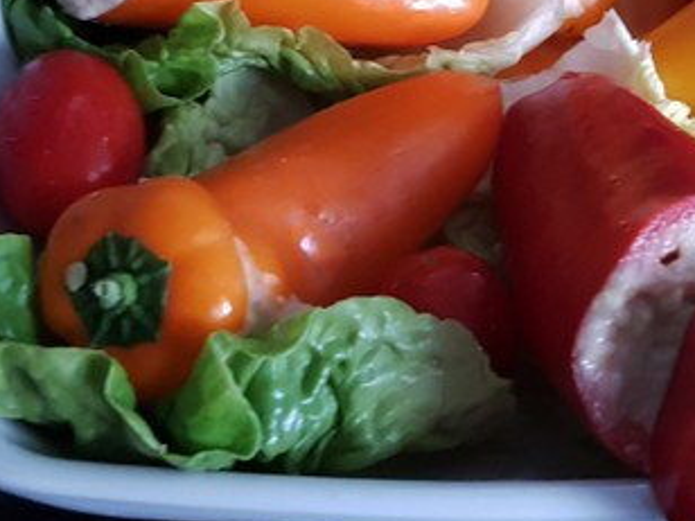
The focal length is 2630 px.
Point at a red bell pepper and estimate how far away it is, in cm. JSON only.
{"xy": [621, 246], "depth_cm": 37.3}
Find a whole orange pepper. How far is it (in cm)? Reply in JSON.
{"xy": [265, 226], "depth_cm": 39.3}
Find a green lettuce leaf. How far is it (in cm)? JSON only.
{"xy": [233, 384], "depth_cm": 36.2}
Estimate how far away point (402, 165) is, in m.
0.407
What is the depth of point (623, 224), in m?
0.377
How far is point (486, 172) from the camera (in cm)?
42.0
